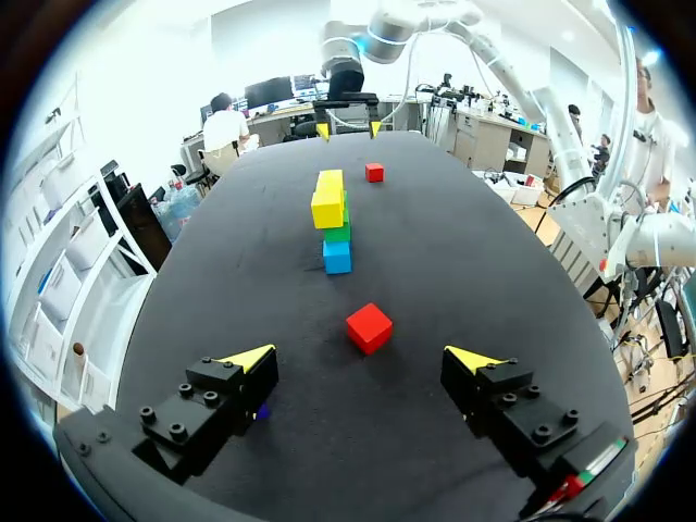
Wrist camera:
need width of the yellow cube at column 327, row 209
The span of the yellow cube at column 327, row 209 from edge to edge is 0.031 m.
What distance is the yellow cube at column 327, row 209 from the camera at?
The range from the camera to the yellow cube at column 327, row 209 is 0.228 m.
